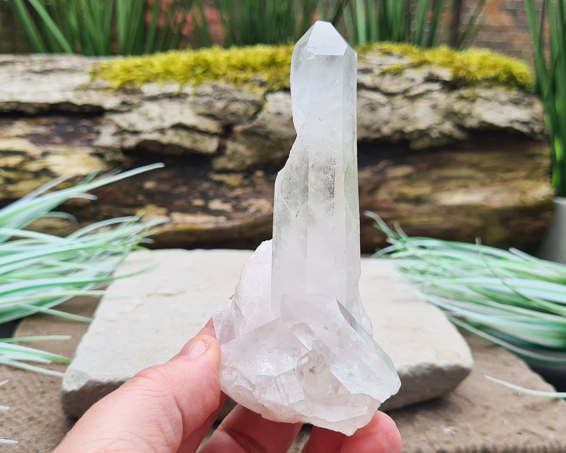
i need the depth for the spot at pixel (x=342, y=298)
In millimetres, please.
190 millimetres.
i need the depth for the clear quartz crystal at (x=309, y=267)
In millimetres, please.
187 millimetres.
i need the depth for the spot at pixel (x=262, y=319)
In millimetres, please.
197 millimetres.
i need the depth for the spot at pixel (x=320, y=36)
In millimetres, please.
184 millimetres.
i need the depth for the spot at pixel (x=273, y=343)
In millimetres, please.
189 millimetres.
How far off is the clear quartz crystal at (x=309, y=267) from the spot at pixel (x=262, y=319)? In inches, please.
1.0 inches.
